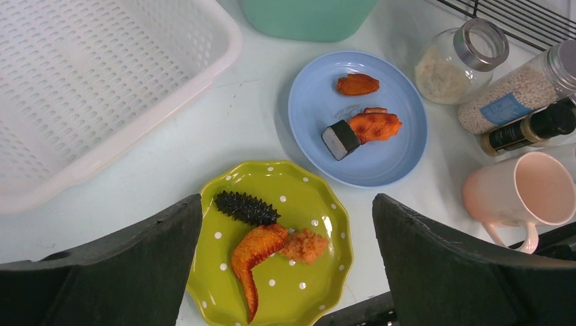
Question: If the jar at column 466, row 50 is the target, is a rightward correction in the camera view the wrong move?
Answer: no

Question: Are both of these false from the camera's view: 'the jar is left of the gripper' and 'the gripper is right of the jar'?
Answer: yes

